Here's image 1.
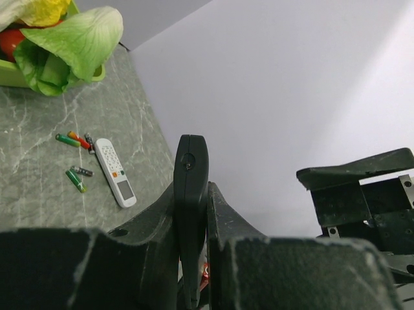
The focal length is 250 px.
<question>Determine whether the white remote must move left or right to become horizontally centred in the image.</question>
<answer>right</answer>
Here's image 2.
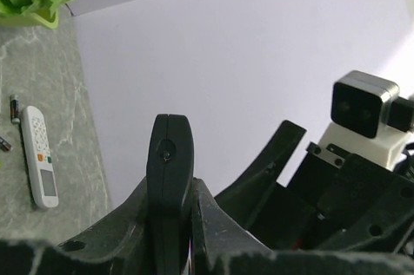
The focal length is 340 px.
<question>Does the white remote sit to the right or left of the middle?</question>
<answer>left</answer>
